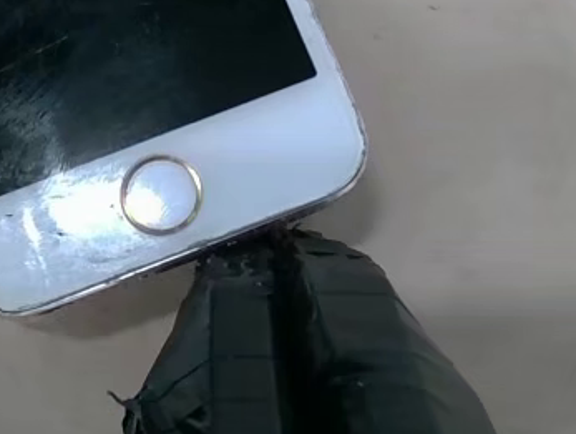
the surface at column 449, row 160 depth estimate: 10.9 centimeters.
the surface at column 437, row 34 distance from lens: 11.3 centimeters.
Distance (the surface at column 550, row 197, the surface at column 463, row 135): 1.7 centimeters.
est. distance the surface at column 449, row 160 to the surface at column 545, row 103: 2.0 centimeters.
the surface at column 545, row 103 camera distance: 11.4 centimeters.
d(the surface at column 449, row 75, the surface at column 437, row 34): 0.8 centimeters.
